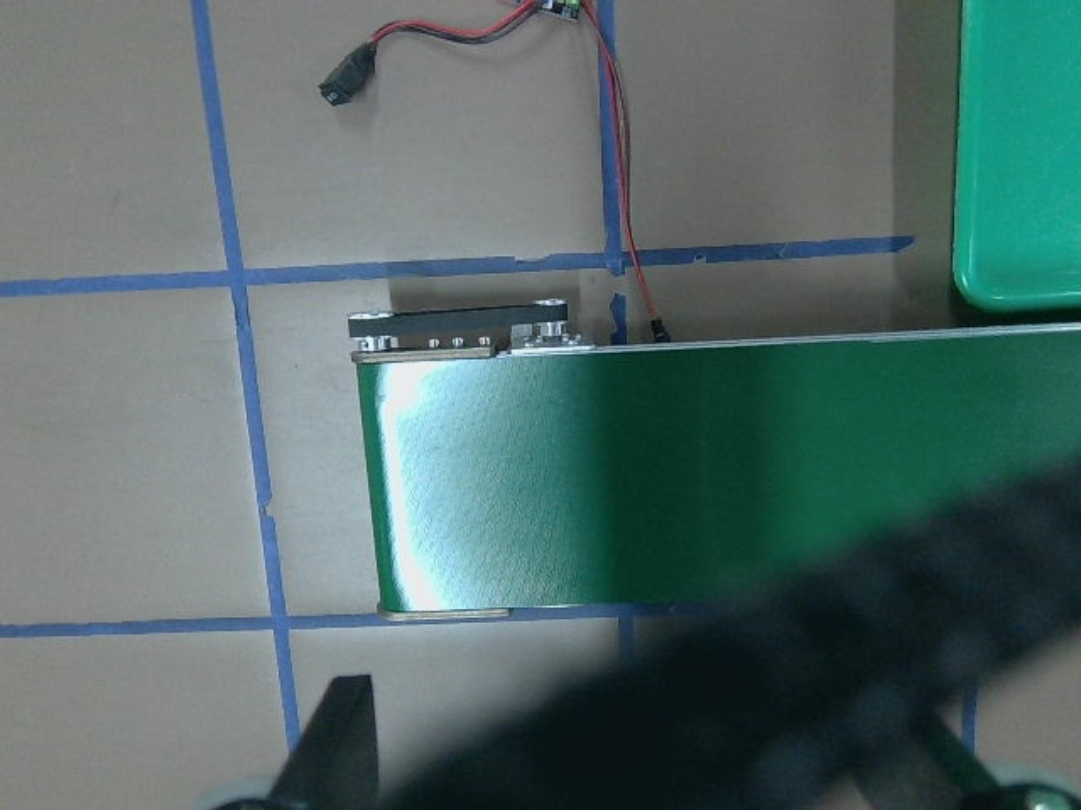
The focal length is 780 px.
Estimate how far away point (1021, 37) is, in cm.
45.8
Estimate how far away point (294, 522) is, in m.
0.528
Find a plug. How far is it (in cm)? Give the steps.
Position in the image: (347, 80)
Endpoints: (326, 100), (375, 51)
Size in the image = sqrt((375 - 326)^2 + (100 - 51)^2) = 69 px
Physical size: about 4.2 cm
Depth = focal length * physical size / size in the image = 780 * 4.2 / 69 = 47.5 cm
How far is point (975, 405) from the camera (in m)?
0.431
